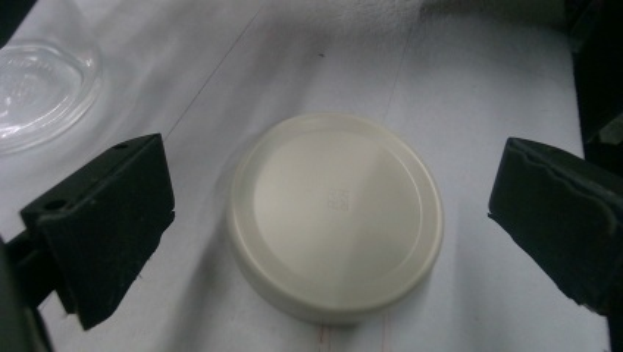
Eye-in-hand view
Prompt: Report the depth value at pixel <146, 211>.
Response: 73 mm.

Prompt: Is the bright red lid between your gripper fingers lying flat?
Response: The lid between my fingers is lying flat, but it is off-white, not bright red.

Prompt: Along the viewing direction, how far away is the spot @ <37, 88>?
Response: 152 mm.

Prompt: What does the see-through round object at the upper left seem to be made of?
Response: Clear glass or plastic

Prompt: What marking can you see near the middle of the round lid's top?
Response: A faint, small square mark

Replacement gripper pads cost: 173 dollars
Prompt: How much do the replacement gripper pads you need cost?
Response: The replacement gripper pads cost 173 dollars.

